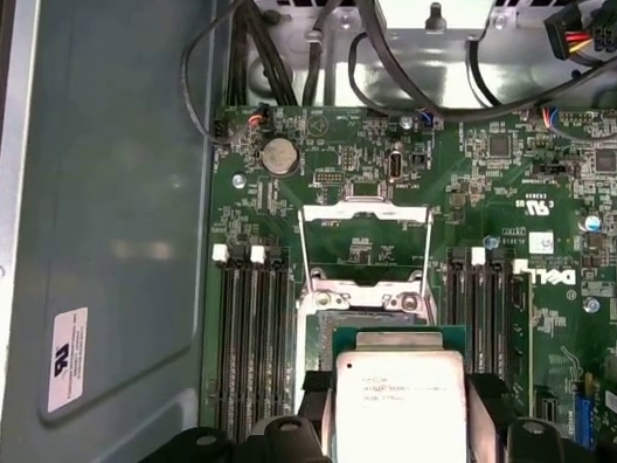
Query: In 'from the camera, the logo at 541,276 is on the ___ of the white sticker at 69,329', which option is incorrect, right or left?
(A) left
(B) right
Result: (A) left
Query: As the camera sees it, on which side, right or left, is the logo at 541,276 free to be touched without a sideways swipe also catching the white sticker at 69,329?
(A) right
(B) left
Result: (A) right
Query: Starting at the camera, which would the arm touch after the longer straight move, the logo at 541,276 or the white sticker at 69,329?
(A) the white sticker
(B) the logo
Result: (B) the logo
